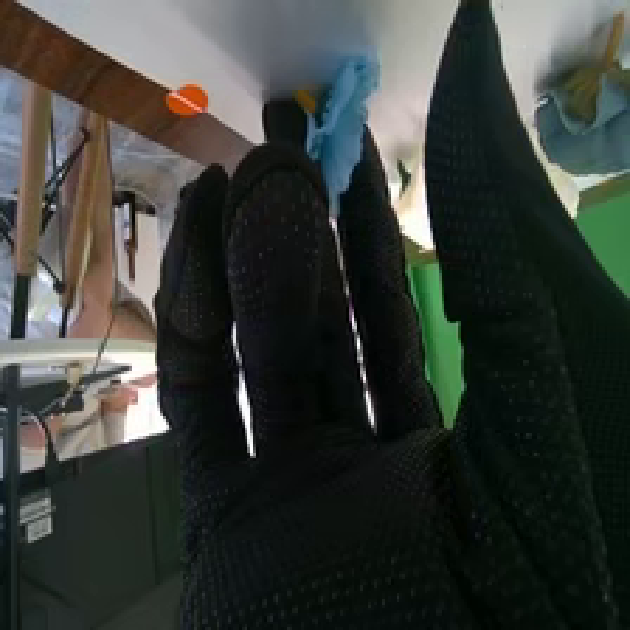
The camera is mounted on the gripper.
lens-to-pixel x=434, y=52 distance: 13 cm
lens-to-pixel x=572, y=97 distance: 15 cm
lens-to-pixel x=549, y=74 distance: 15 cm
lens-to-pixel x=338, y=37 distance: 12 cm
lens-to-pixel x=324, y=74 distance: 13 cm
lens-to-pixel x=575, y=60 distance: 14 cm
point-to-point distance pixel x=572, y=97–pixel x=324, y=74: 12 cm
